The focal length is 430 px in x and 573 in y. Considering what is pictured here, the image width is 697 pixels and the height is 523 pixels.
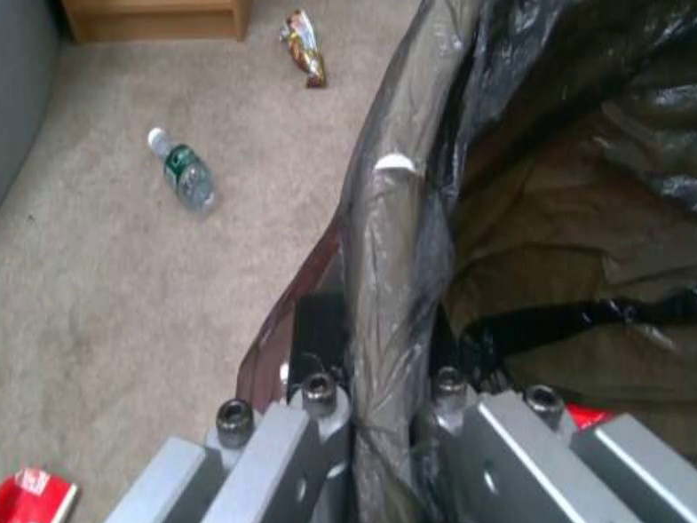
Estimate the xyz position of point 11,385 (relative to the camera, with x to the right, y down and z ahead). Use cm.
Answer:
(-44.0, 12.2, 53.5)

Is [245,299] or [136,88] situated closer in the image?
[245,299]

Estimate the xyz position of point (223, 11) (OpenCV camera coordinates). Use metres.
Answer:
(-0.271, -0.404, 0.925)

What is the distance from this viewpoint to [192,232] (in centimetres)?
66.7

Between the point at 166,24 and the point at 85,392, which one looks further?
the point at 166,24

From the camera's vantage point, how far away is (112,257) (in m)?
0.639

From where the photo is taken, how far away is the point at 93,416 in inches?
20.46

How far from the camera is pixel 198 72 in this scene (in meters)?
0.884

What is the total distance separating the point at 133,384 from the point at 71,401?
7.8 cm

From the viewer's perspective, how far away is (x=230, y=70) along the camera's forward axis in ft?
2.919

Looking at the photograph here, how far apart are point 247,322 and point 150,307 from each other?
0.142 m

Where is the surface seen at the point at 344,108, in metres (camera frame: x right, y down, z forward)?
(-0.010, -0.217, 0.832)

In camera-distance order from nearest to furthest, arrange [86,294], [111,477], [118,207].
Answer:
[111,477]
[86,294]
[118,207]

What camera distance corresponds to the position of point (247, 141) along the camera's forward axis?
30.64 inches

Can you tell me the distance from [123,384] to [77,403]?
58 mm

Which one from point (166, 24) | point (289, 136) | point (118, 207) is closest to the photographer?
point (118, 207)

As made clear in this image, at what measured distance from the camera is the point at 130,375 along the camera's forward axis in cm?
54.7

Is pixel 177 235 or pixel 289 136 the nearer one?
pixel 177 235

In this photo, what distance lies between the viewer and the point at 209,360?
1.843 feet

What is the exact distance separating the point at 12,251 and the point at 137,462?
0.363m

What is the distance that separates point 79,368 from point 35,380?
5.7 centimetres

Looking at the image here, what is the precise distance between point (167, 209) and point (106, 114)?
26.0cm

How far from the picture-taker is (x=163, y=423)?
20.40 inches
